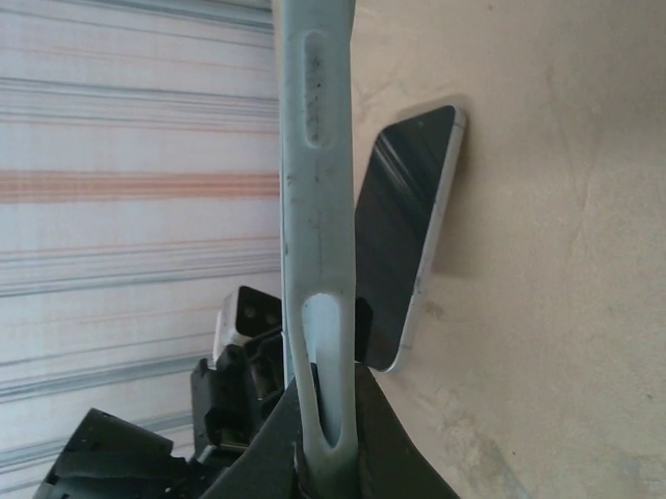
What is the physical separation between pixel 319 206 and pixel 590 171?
0.139m

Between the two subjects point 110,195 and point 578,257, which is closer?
point 578,257

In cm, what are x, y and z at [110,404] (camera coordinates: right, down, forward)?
(-26.2, 18.8, 48.4)

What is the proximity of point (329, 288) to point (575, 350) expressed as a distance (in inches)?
5.90

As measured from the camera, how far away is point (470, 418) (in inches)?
9.20

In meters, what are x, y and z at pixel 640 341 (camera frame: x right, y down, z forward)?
(0.114, 0.035, 0.149)

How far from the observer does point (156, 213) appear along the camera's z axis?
0.508m

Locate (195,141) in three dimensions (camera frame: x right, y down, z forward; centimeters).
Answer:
(-17.5, -13.6, 52.7)

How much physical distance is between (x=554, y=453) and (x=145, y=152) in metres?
0.505

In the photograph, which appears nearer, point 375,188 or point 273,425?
point 273,425

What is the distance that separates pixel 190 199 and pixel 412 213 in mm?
373

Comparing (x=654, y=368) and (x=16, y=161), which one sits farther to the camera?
(x=16, y=161)

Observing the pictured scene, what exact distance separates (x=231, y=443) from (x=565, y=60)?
0.237 meters

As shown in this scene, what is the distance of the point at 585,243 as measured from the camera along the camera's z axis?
0.165 m

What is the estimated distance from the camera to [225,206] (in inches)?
21.35

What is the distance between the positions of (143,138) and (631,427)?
52.9 centimetres

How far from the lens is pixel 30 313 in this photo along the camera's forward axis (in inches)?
17.84

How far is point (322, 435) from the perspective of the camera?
70mm

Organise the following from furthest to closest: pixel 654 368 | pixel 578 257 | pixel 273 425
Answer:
pixel 578 257 > pixel 654 368 > pixel 273 425

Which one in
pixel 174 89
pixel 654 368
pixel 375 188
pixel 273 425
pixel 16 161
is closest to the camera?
pixel 273 425

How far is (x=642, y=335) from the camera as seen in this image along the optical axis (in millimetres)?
148

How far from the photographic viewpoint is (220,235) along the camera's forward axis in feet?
1.769

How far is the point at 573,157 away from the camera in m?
0.166
